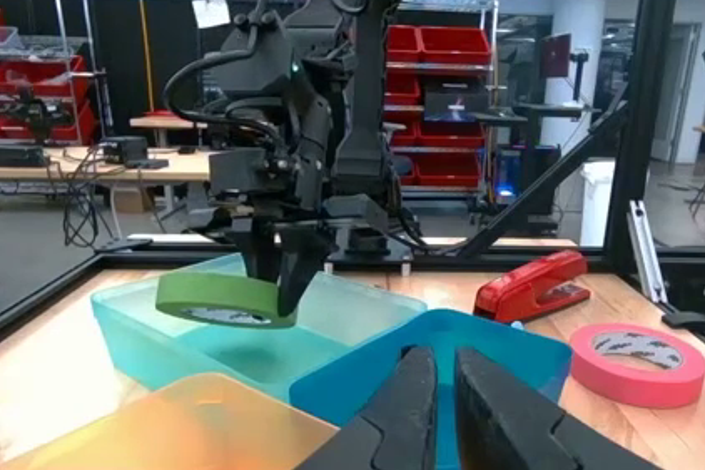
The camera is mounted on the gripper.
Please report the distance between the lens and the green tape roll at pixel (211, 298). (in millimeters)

419 mm

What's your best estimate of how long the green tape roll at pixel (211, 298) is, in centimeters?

9.4 cm

